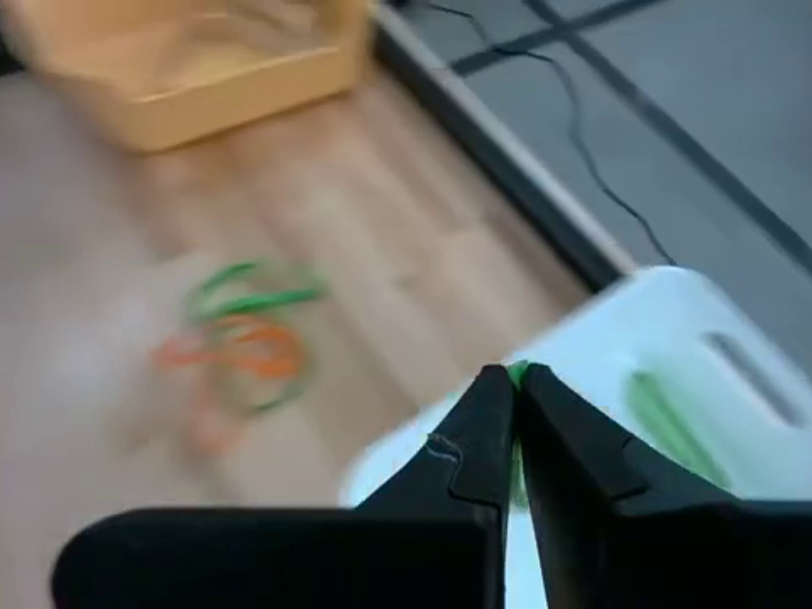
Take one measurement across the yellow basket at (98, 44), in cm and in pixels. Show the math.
Actual size ≈ 18.4 cm
Edges: (46, 75), (359, 75)
Apparent size = 359 − 46 = 313 px
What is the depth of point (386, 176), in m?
0.375
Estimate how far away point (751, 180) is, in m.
1.571
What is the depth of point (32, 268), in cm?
31.5
